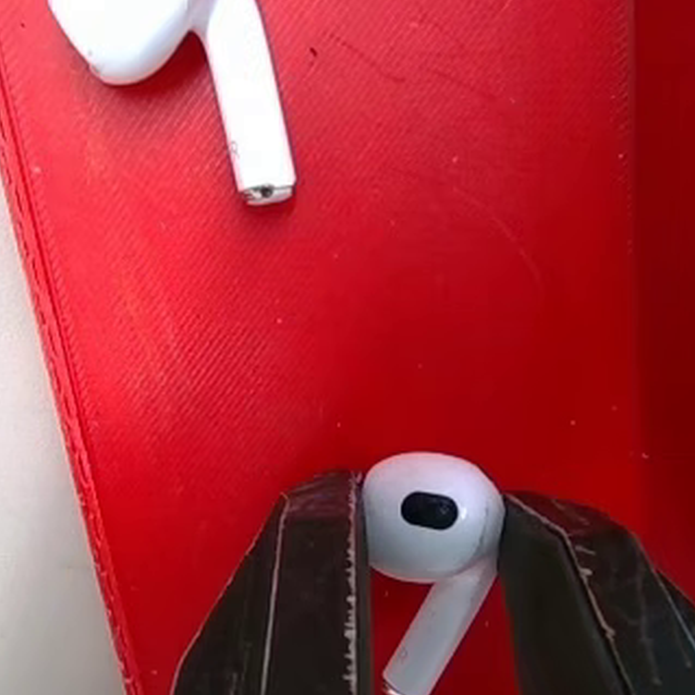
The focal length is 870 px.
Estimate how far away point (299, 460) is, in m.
0.104
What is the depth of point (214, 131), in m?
0.093
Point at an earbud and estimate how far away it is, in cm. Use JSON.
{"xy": [434, 513], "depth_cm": 9.4}
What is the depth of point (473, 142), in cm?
9.9
